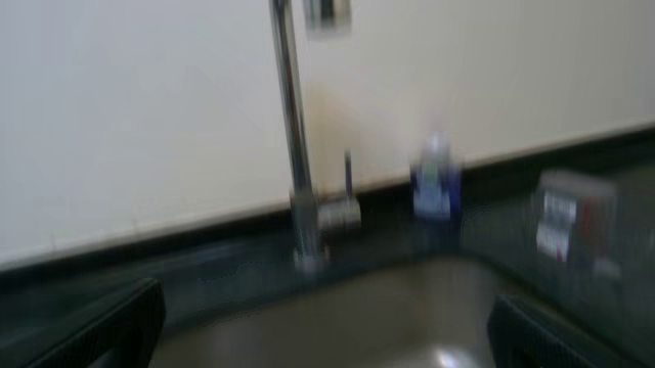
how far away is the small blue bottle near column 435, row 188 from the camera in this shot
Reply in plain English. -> The small blue bottle near column 435, row 188 is at a depth of 49.7 cm.
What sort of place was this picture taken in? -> It looks like a sink area with a dark countertop against a pale wall.
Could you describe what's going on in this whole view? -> This is a blurry view of a metal sink set in a dark counter, with a tall, shiny faucet rising behind it. A blue and white bottle and a clear-looking container with a pale label stand on the counter to the right. Dark gripper fingers poke in at the bottom corners.
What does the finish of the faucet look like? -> It has a smooth, shiny, silvery metallic finish.
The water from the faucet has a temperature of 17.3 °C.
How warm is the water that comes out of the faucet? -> 17.3 °C
